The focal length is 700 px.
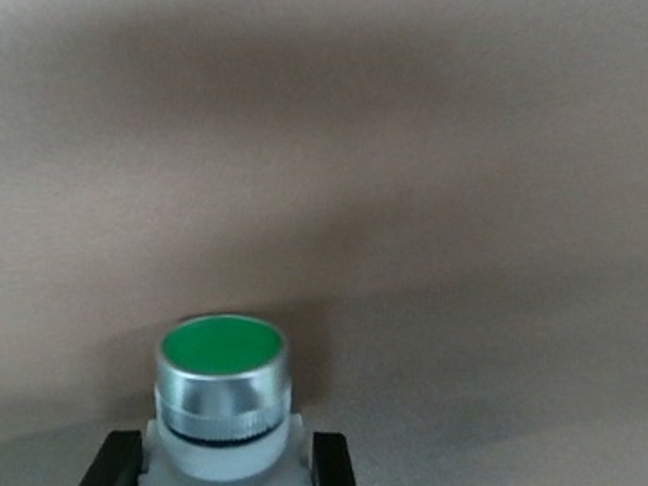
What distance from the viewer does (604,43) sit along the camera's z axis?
0.146 m

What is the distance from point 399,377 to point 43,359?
0.084 metres

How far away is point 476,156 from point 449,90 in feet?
0.054

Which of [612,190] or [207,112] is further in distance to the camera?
[612,190]

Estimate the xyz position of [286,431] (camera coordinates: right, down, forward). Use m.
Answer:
(-0.008, 0.040, 0.149)

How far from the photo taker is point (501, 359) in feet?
0.576

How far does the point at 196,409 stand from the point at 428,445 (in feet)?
0.241

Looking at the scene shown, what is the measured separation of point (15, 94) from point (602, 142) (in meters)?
0.124

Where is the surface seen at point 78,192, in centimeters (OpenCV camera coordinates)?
(-5.1, -1.0, 14.1)

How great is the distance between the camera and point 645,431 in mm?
193

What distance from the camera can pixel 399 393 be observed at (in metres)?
0.175

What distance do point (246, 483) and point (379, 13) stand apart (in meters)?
0.098

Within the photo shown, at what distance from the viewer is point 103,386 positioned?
0.528ft

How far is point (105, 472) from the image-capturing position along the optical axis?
0.139m

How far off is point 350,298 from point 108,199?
0.193 feet

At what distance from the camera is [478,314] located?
0.169 meters

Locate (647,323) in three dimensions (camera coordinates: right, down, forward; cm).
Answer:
(7.9, 2.0, 17.8)

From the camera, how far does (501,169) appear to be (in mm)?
154

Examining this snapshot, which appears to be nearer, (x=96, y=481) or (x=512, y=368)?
(x=96, y=481)

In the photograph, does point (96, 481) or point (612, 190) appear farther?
point (612, 190)

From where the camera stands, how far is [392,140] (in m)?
0.147
